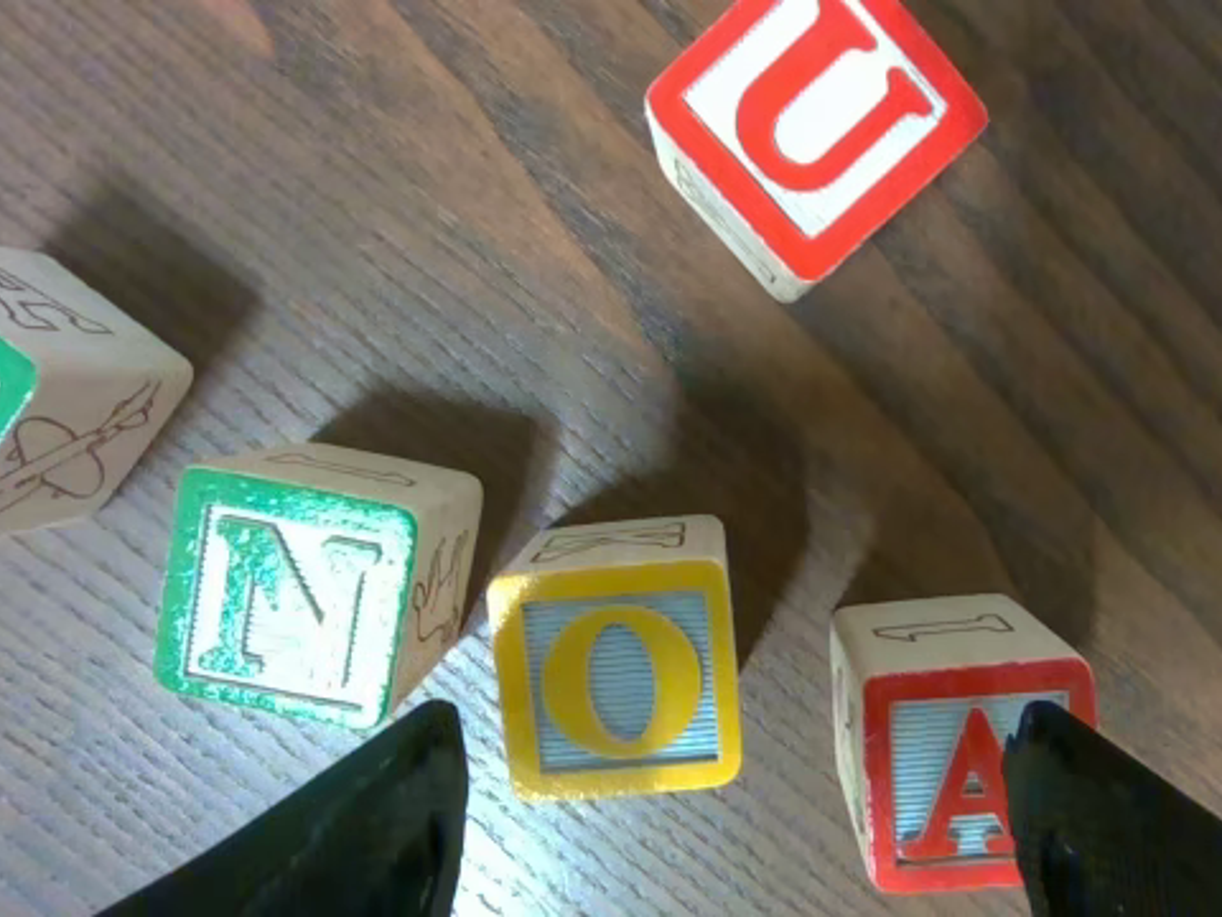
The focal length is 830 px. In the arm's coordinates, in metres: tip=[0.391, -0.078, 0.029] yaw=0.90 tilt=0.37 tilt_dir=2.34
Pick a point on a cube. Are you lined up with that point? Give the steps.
Cube: pixel (324, 531)
Where the gripper would land: (718, 725)
Offset right in the picture ~ -0.048 m
Offset up in the picture ~ 0.024 m
Picture right, in the arm's axes = (cos(yaw), sin(yaw)) = (cos(0.90), sin(0.90)) = (0.622, 0.783)
Picture up, in the arm's axes = (-sin(yaw), cos(yaw)) = (-0.783, 0.622)
Move = offset right * picture right + offset up * picture up = -0.048 * (0.622, 0.783) + 0.024 * (-0.783, 0.622) = (-0.049, -0.023) m
Goal = tip + move = (0.391, -0.078) + (-0.049, -0.023) = (0.342, -0.101) m
Distance to move = sqrt((-0.049)**2 + (-0.023)**2) = 0.054 m
Lined up (within 0.02 m)? 0.054 >= 0.02, so no
